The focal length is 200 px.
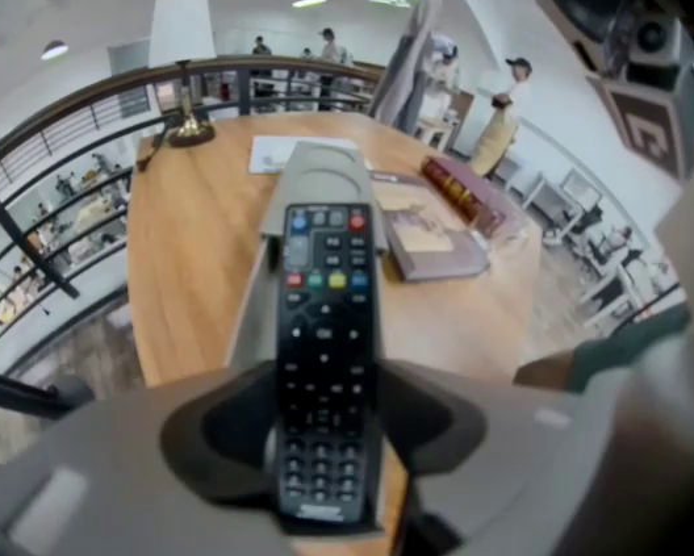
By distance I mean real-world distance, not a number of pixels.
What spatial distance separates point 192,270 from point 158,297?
0.172ft

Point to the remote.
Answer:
(325, 308)

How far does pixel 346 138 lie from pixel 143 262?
2.044 ft

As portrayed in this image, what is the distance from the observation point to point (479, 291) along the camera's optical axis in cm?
29.6

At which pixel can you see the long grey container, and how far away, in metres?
(245, 308), 0.136 metres

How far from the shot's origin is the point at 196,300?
18.2cm

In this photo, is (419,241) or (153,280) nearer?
(153,280)

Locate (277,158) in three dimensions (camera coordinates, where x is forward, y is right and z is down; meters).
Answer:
(0.362, -0.143, -0.255)

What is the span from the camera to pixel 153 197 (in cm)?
24.1

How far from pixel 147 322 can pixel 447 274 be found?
377 millimetres

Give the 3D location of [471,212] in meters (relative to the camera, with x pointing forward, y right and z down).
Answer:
(0.413, 0.290, -0.147)

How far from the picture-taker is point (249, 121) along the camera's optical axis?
1.681 ft

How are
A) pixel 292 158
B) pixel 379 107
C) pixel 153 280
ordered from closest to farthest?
pixel 153 280, pixel 292 158, pixel 379 107

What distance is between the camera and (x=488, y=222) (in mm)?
319

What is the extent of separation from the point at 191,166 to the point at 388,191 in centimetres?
41.6

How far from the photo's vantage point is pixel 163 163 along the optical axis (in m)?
0.300

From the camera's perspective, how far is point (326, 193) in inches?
8.75

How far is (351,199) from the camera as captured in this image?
22.8 cm

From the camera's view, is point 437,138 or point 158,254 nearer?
point 158,254
